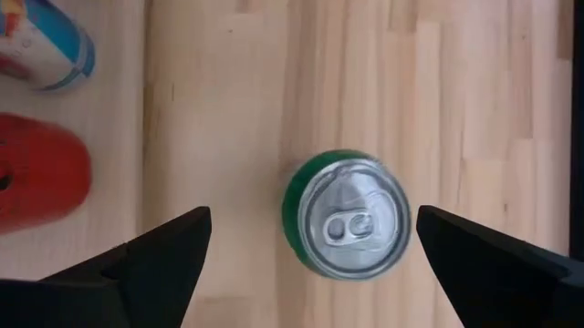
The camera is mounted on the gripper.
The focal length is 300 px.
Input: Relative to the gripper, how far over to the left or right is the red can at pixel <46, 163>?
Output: It's 13.7 cm to the left.
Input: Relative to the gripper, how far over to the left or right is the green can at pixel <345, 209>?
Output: It's 1.4 cm to the right.
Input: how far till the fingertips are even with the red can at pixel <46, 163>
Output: 4.7 cm from the fingertips.
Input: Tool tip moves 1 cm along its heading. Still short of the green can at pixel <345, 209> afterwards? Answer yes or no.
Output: yes
